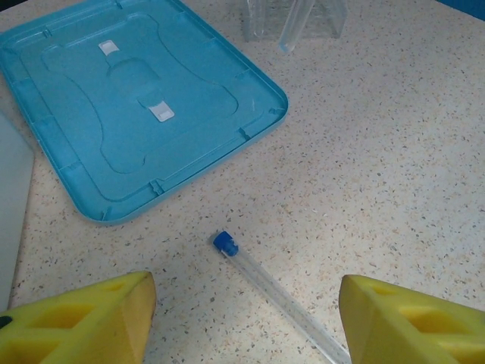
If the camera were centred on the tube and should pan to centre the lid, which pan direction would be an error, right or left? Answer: right
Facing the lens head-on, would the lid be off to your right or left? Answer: right
